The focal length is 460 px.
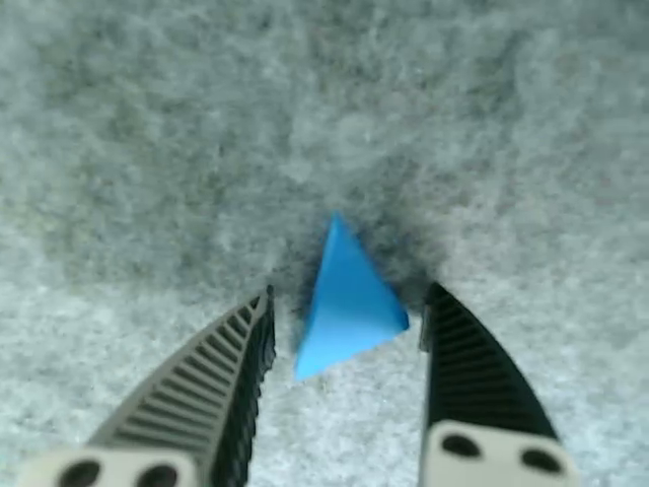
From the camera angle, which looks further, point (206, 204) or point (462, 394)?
point (206, 204)

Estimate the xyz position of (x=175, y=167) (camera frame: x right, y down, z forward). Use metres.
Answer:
(-0.035, -0.018, 0.108)

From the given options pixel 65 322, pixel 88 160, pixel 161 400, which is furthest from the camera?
pixel 65 322

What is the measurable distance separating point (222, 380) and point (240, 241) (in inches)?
1.47

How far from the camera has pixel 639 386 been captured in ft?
0.443

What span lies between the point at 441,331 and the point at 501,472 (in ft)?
0.128

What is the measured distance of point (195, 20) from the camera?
3.71 inches

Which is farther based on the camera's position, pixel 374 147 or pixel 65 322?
pixel 65 322

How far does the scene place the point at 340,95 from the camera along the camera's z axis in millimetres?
100

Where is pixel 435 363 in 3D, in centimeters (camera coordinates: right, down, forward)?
(2.3, 2.5, 9.5)

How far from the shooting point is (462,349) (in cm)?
9.9

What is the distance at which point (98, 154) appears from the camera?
10.7cm

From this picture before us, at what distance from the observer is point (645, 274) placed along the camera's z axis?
0.390 feet

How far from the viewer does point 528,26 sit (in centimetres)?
9.3

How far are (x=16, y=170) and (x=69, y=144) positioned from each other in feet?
0.052

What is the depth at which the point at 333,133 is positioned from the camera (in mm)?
104

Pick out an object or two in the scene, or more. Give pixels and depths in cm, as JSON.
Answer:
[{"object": "light blue triangle", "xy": [343, 279], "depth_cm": 11.0}, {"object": "grey worktop", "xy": [122, 122], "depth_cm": 10.4}]

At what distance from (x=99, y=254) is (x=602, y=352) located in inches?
5.52
